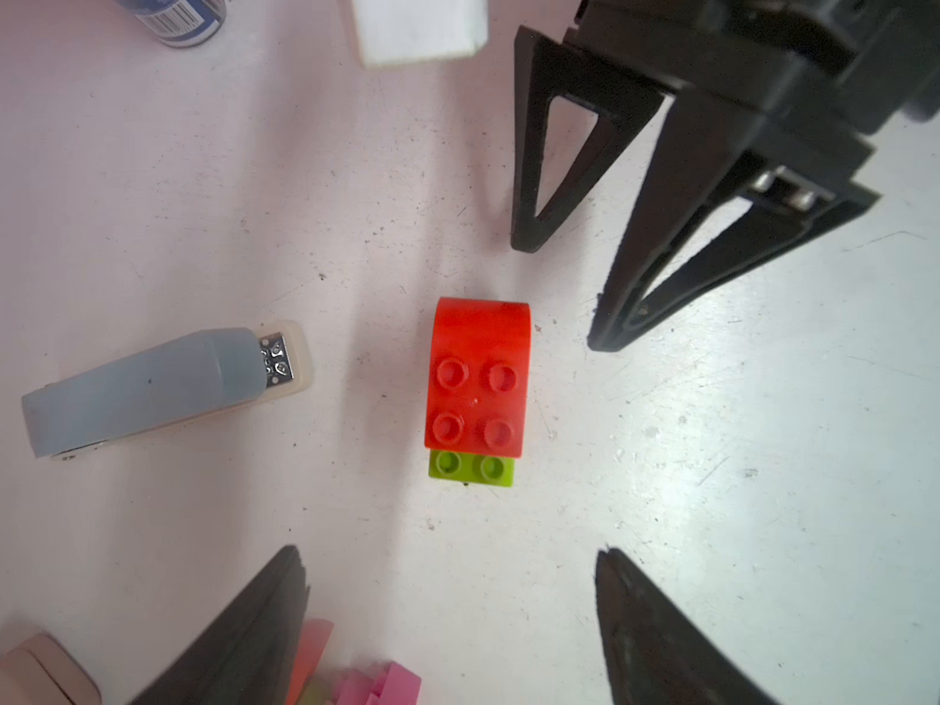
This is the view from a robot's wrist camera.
| finger-to-stapler gap | 15.4 centimeters. |
